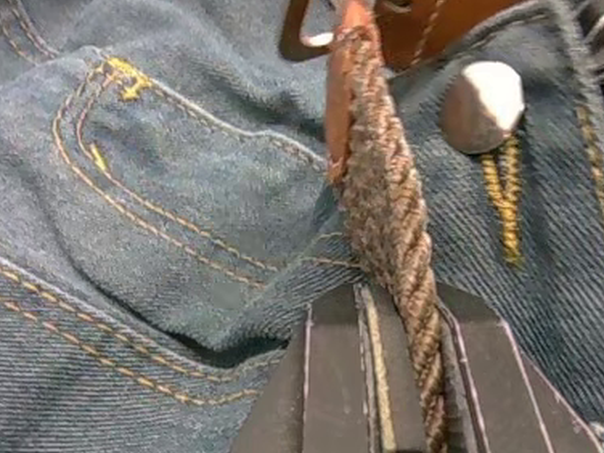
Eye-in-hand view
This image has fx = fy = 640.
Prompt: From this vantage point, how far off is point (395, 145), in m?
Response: 0.084 meters.

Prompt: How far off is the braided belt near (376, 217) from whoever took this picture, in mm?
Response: 88 millimeters.

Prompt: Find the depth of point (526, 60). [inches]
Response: 3.9 inches.

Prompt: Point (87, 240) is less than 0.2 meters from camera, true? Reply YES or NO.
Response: YES.

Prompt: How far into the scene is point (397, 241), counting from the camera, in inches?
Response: 3.1 inches.

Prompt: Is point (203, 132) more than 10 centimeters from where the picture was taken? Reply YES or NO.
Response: YES.

